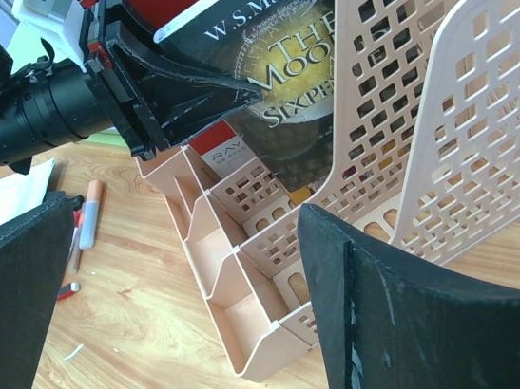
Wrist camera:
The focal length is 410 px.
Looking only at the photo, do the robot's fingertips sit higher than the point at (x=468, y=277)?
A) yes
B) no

A

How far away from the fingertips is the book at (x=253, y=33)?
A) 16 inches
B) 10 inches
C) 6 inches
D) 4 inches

C

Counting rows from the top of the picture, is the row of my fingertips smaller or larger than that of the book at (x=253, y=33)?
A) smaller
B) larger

B

